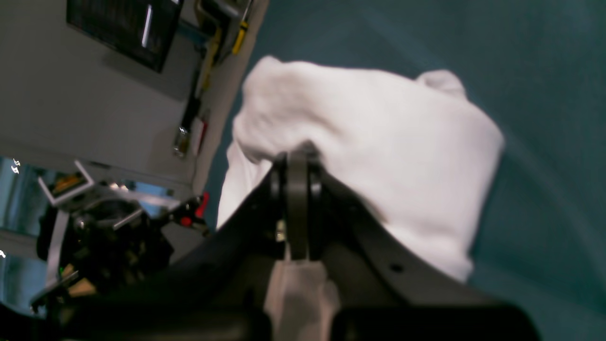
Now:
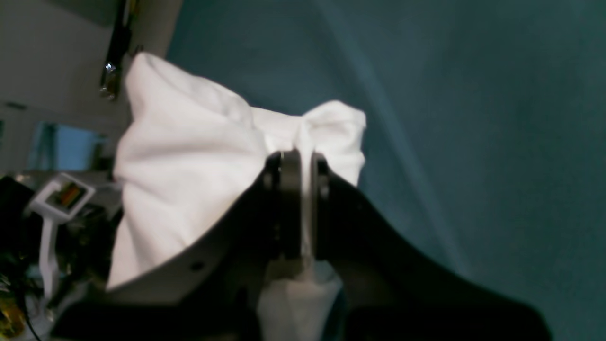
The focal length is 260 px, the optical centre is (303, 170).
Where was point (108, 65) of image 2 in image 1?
[180, 129]
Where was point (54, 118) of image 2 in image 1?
[133, 175]
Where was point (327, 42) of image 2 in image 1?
[383, 65]
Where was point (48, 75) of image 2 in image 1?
[133, 141]
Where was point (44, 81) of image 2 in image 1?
[130, 145]
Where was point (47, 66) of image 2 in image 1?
[134, 133]
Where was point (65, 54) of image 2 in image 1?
[148, 123]
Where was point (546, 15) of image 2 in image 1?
out of view
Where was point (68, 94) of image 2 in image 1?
[147, 155]
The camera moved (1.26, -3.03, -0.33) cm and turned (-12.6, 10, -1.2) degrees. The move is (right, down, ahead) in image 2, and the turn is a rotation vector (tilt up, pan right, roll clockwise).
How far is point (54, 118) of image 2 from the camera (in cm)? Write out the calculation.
Same point in image 1: (133, 175)
Lens distortion: small
Without the rotation = (133, 175) rotated by (12.6, -10, 1.2) degrees = (54, 109)
Parallax in y = 109 - 118 = -9 px, too small to triangulate
Depth ~ 108.5 cm
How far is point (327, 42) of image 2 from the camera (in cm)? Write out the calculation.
Same point in image 1: (383, 65)
Lens distortion: small
Without the rotation = (383, 65) rotated by (12.6, -10, 1.2) degrees = (345, -2)
Parallax in y = -2 - 42 = -44 px
Pixels from centre = -2 - 170 = -172 px
Depth = (focal length * move down - pixels from centre * move ahead) / parallax = (260 * (-3.03) - (-172) * (-0.33)) / (-44) = (-787.8 - 56.76) / (-44) = -844.56 / (-44) = 19.2 cm
